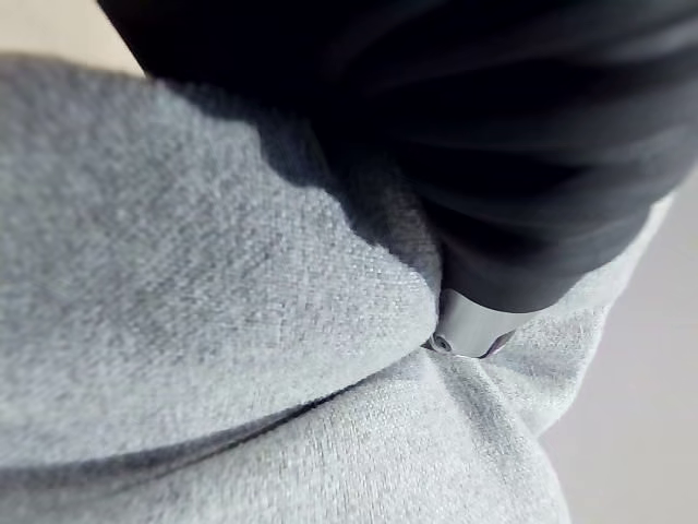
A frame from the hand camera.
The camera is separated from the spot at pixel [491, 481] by 9 cm.
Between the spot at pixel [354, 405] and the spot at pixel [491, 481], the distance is 5 cm.
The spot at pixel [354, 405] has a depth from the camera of 8 cm.
